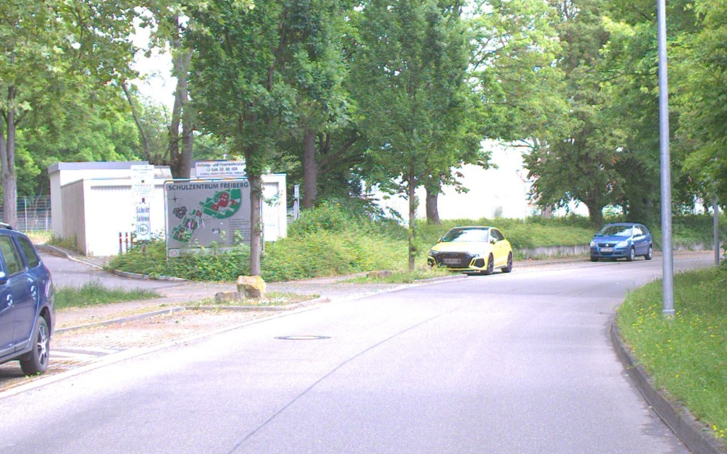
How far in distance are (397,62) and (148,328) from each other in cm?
2331

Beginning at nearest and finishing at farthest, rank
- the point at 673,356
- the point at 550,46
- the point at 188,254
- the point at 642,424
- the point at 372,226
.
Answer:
the point at 642,424 < the point at 673,356 < the point at 188,254 < the point at 372,226 < the point at 550,46

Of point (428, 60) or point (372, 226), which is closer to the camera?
point (428, 60)

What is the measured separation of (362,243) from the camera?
181 feet

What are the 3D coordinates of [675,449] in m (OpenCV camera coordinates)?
(2.21, 1.57, 12.93)

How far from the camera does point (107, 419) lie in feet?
48.3

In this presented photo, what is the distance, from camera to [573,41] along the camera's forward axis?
72.8 meters

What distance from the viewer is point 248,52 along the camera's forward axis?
3430cm

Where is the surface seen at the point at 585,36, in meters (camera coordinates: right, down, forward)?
(9.60, -8.22, 79.43)

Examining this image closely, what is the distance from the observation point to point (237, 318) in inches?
1171

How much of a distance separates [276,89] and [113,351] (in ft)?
39.5

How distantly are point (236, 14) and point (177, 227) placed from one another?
28.3 meters

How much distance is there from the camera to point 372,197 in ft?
224

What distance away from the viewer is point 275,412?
50.3 feet

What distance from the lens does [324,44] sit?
33994mm

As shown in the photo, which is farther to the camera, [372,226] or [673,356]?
[372,226]

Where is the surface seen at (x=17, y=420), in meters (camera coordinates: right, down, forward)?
(-2.75, 1.53, 14.59)

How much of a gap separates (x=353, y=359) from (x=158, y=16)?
43.2 feet

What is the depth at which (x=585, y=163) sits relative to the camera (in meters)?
78.2

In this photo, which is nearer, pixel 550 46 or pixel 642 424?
pixel 642 424

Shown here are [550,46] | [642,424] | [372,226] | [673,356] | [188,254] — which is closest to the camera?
[642,424]

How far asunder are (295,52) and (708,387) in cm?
2177

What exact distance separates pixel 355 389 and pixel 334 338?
7.43 m
